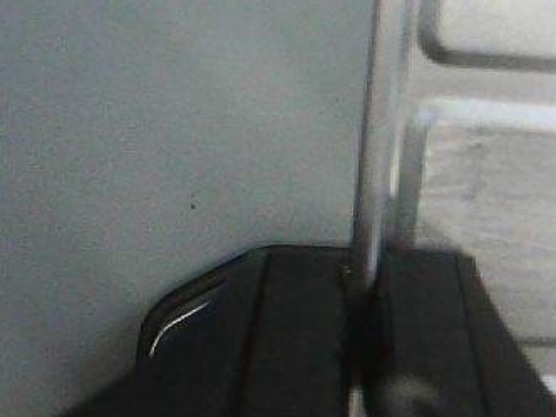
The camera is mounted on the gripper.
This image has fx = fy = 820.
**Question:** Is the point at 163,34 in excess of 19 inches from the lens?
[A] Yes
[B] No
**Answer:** [A]

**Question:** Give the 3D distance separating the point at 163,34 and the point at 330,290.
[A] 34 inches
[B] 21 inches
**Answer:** [A]

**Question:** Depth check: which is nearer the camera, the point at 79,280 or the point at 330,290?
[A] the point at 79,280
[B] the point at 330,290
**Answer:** [B]

